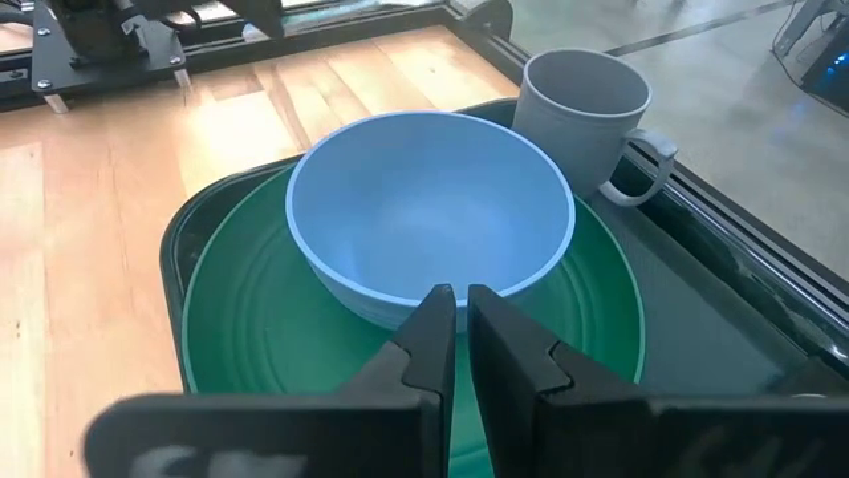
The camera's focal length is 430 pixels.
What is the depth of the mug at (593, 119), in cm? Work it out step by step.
Physical size ≈ 12.5 cm
Edges: (534, 57), (660, 189)
Apparent size = √((660 - 534)² + (189 - 57)²) = 182 px
Depth = focal length × physical size / apparent size = 430 × 12.5 / 182 = 29.5 cm
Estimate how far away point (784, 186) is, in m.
1.767
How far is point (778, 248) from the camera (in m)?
0.295
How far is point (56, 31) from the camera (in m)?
0.423
